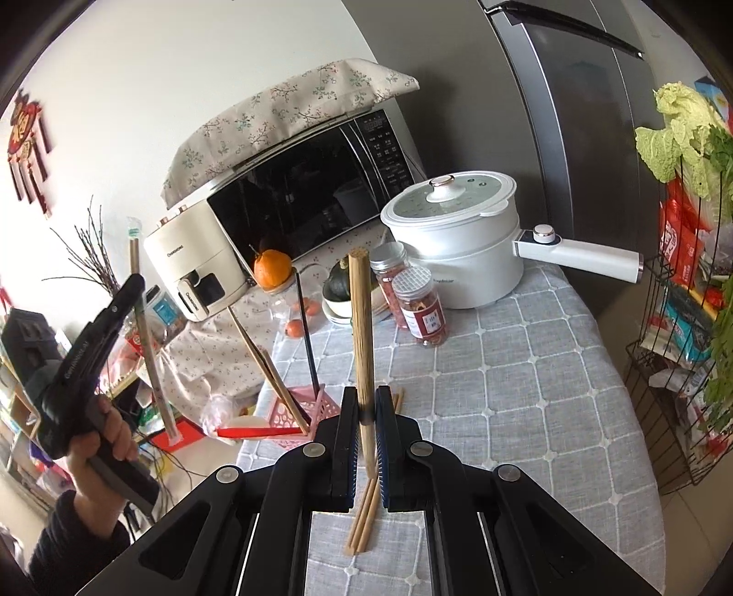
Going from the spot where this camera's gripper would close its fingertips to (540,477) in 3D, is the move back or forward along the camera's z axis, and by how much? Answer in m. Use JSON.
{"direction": "forward", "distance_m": 0.097}

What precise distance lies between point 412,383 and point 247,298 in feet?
1.639

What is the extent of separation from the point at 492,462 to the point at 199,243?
2.411 feet

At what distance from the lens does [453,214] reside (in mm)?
342

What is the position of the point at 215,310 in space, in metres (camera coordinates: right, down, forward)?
(-0.408, -0.032, 0.673)

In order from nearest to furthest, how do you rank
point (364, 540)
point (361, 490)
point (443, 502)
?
point (443, 502), point (364, 540), point (361, 490)

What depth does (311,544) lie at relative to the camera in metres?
0.262

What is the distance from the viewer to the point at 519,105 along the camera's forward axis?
1.151 feet

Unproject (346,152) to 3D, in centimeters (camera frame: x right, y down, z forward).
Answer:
(-4.8, -36.7, 53.0)

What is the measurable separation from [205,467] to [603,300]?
55.91 inches

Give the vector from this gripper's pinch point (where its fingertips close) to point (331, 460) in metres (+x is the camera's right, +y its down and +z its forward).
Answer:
(-0.012, 0.003, -0.055)

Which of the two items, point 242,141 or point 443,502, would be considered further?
point 242,141

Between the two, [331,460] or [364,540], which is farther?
[364,540]

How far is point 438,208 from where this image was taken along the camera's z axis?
0.383 m

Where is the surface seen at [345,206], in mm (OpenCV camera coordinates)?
(-54, -265, 605)

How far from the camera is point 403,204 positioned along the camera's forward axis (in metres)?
0.449

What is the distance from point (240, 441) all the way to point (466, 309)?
33.30 inches

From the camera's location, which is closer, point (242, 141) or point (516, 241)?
point (516, 241)

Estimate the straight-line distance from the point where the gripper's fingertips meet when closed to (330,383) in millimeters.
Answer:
344

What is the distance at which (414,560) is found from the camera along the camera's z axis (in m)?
0.213

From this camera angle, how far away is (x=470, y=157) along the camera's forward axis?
59.5cm

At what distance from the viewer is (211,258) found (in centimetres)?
61.9

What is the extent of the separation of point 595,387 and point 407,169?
57.5 centimetres

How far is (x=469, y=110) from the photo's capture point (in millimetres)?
479

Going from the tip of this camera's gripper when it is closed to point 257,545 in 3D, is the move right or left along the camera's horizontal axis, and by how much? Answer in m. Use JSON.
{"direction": "left", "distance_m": 0.023}

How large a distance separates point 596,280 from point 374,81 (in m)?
0.699

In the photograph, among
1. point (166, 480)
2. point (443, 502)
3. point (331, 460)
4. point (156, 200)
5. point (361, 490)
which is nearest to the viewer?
point (443, 502)
